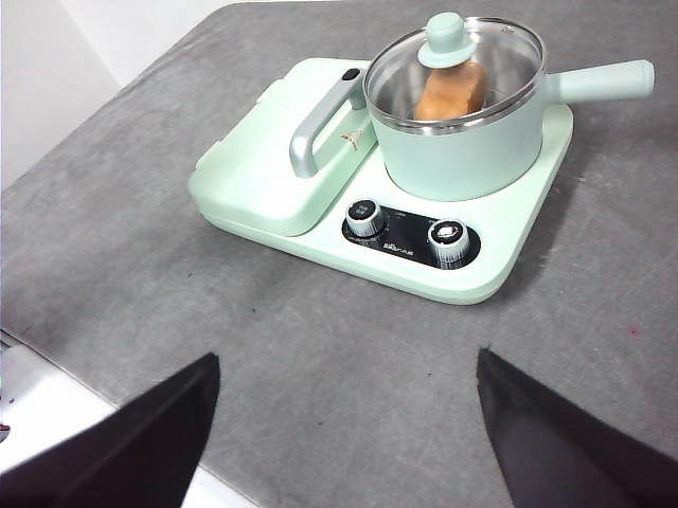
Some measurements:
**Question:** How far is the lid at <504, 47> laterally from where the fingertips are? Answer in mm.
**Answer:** 140 mm to the right.

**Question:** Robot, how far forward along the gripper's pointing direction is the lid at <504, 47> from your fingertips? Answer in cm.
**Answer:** 36.1 cm.

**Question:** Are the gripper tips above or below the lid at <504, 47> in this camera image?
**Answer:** Below.

